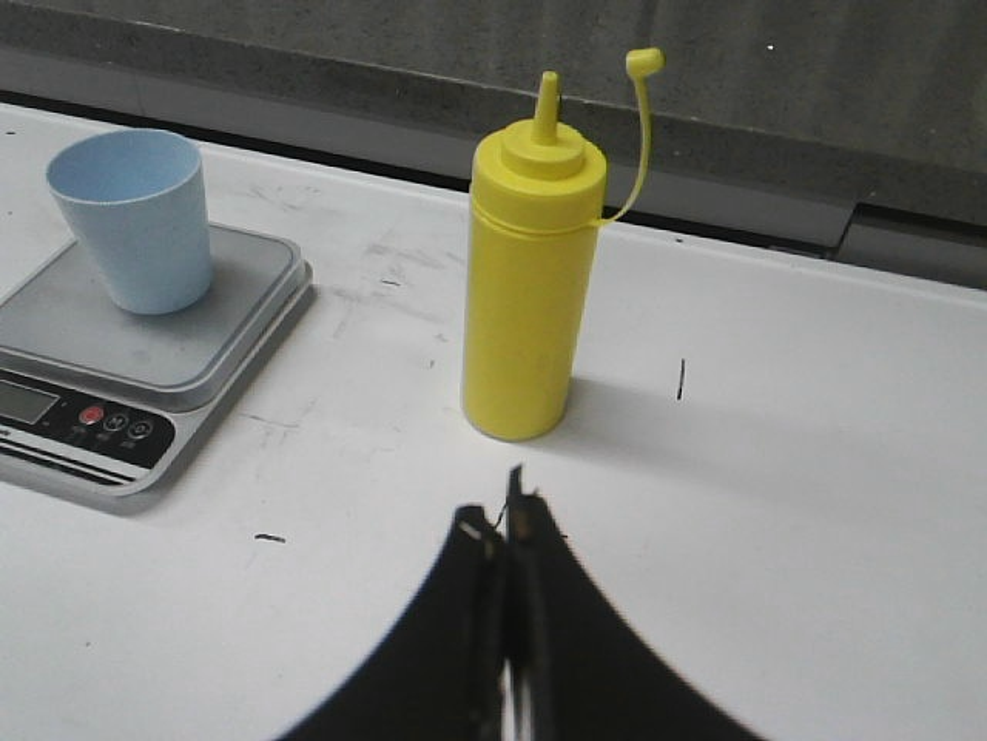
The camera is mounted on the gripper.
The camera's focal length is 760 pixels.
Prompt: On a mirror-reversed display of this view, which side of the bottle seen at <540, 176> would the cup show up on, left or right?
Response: Right

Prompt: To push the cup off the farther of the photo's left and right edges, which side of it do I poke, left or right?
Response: Left

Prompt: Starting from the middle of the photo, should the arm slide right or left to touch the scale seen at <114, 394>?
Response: Left

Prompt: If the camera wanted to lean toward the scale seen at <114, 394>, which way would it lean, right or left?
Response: Left

